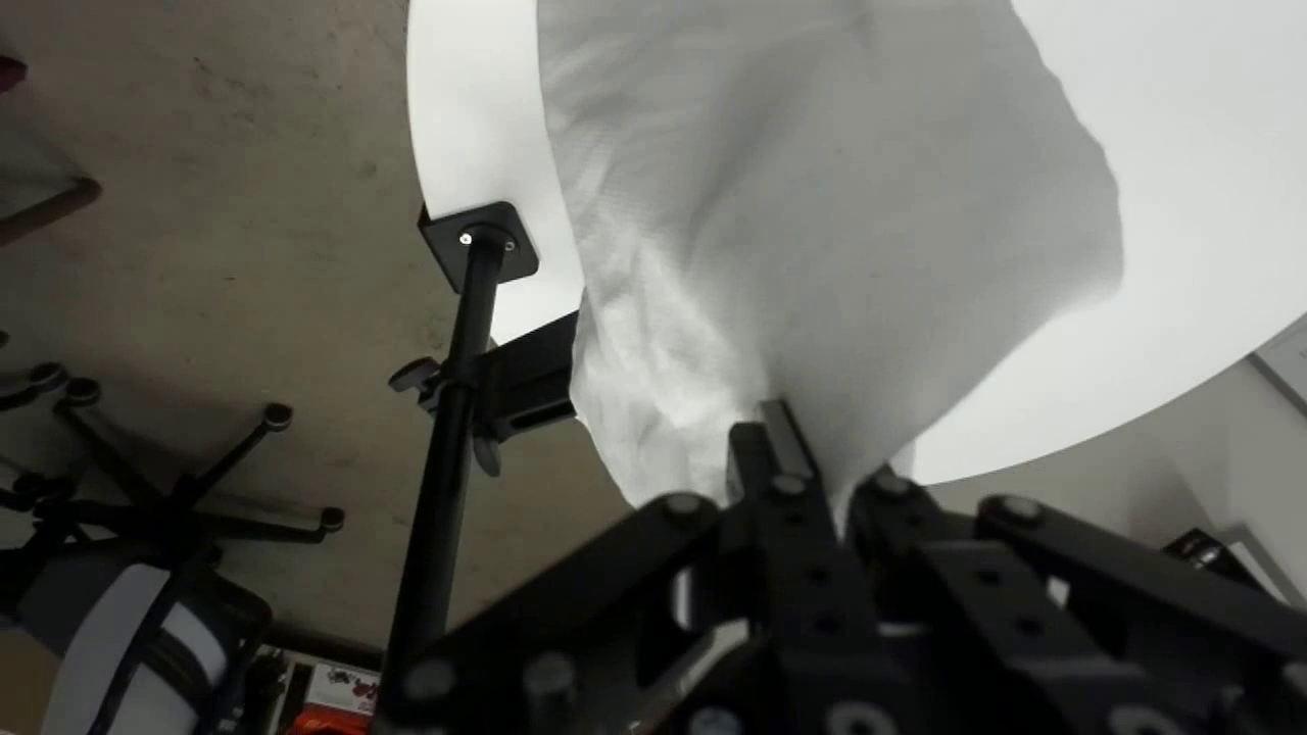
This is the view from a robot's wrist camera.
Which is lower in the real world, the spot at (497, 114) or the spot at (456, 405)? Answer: spot at (497, 114)
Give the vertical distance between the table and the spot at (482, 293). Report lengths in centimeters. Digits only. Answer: 7.0
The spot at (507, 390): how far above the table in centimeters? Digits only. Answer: 22.8
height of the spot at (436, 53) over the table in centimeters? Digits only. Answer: 0.0
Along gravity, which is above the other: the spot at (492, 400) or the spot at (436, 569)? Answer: spot at (436, 569)
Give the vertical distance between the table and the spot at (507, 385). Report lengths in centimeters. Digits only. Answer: 22.3
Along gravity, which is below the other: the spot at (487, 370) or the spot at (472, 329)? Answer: spot at (472, 329)
